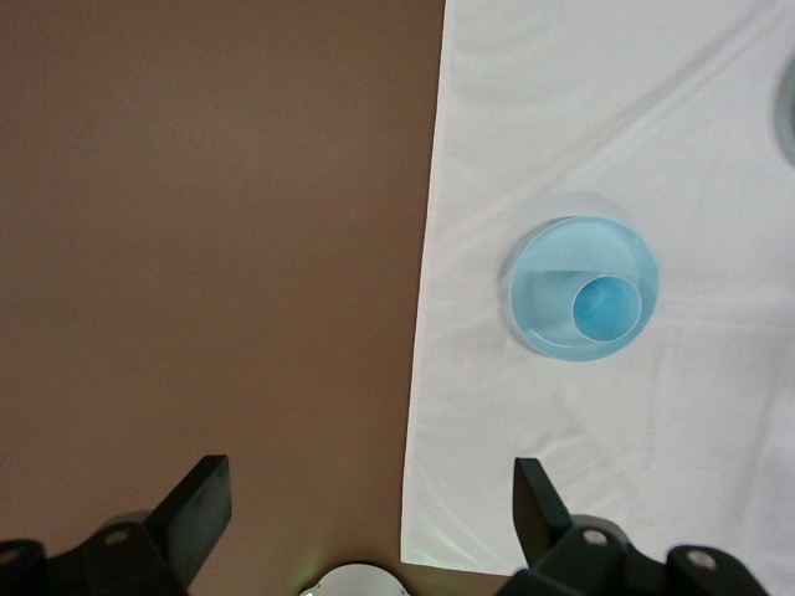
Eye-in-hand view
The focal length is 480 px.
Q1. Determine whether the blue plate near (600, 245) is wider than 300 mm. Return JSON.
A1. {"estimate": false}

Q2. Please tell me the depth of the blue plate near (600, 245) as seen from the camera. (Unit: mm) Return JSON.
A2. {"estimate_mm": 594}

